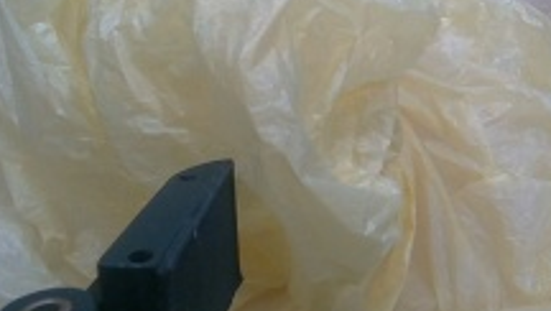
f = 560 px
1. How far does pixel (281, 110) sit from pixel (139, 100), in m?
0.026 m
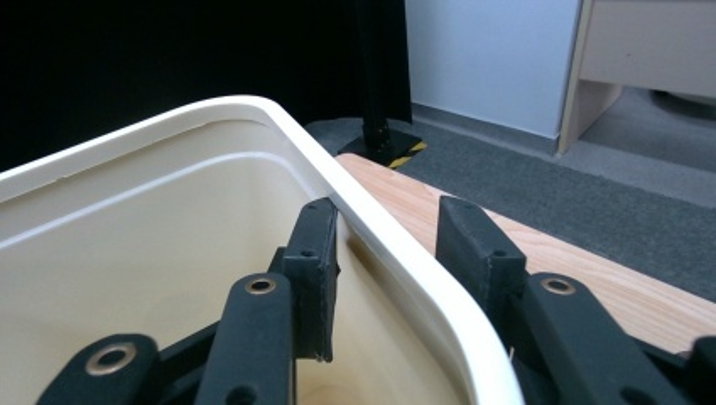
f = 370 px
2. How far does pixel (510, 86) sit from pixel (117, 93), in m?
1.410 m
